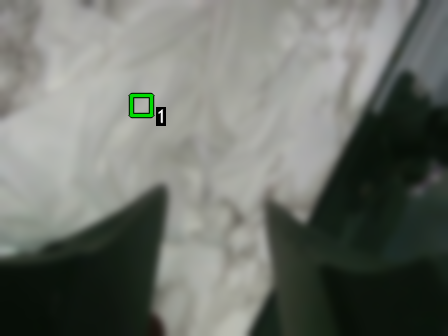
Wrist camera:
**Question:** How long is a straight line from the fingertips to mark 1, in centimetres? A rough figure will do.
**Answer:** Straight-line range from the fingertips to mark 1: 12 cm.

